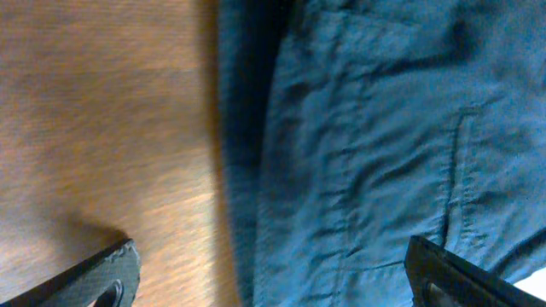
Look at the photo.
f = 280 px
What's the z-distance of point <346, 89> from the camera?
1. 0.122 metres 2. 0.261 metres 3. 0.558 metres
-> 1
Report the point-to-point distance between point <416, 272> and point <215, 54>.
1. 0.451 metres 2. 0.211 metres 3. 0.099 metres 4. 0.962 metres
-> 3
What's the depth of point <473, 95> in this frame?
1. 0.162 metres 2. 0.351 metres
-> 1
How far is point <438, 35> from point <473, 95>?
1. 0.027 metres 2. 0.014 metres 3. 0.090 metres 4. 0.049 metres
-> 4
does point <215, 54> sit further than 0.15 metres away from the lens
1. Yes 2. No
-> 2
